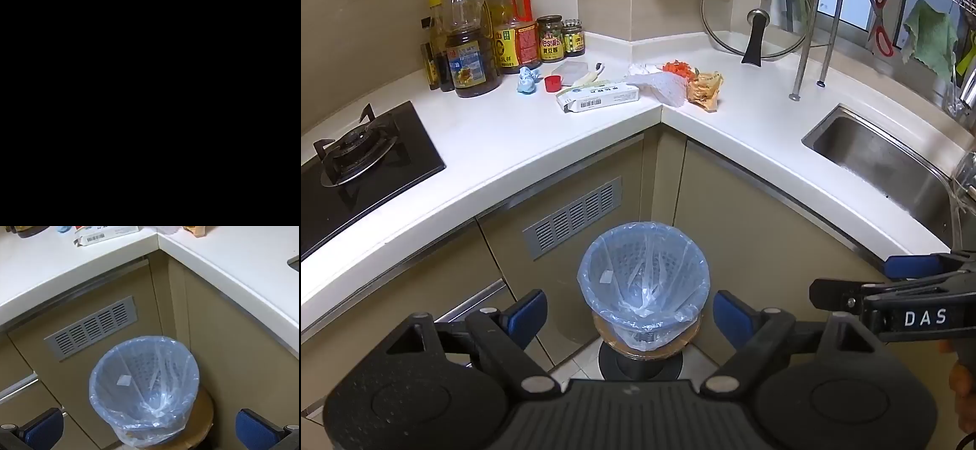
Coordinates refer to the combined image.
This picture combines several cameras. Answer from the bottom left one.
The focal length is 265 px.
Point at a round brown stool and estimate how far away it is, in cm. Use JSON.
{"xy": [200, 421], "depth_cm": 69.1}
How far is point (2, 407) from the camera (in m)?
0.61
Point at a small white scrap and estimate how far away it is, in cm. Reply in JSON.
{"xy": [124, 381], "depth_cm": 69.2}
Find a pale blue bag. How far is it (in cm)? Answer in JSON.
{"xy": [145, 382], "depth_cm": 72.6}
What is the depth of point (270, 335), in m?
0.38
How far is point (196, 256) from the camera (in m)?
0.43
